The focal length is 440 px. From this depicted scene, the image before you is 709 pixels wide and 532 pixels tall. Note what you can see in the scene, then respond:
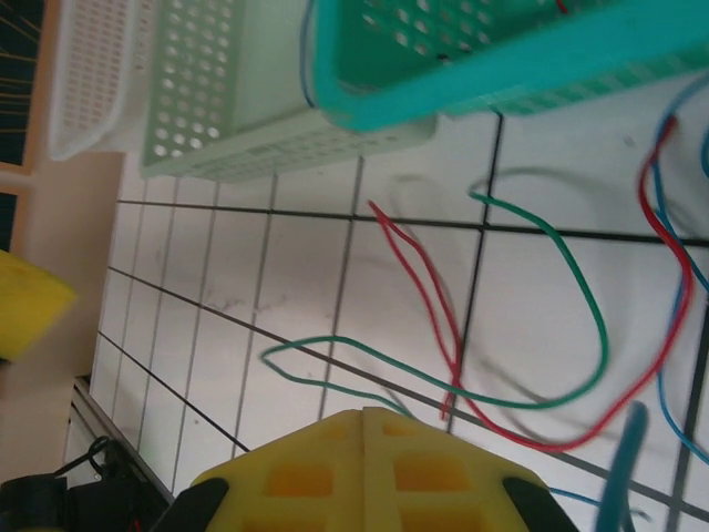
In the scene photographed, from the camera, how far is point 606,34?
0.099 meters

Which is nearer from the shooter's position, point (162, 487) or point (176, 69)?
point (176, 69)

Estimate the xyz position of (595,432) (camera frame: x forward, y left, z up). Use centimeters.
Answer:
(18.4, -10.3, -6.9)

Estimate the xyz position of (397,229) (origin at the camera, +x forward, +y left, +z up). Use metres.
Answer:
(0.263, -0.026, 0.024)

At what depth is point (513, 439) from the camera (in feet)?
0.684

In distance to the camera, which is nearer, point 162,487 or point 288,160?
point 288,160

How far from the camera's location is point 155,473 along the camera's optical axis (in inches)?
18.93

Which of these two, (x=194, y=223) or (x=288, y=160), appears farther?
(x=194, y=223)

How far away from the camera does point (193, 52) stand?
0.393 m

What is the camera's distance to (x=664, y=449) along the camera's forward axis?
0.170 metres

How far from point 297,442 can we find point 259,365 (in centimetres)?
29.9

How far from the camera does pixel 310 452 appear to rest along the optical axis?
71mm

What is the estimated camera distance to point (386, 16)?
18.3cm

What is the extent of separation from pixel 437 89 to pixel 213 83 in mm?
339

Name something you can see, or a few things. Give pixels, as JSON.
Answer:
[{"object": "green cable", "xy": [602, 327]}]

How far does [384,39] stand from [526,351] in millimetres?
156

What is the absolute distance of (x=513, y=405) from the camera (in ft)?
0.693

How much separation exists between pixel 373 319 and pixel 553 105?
0.510 ft
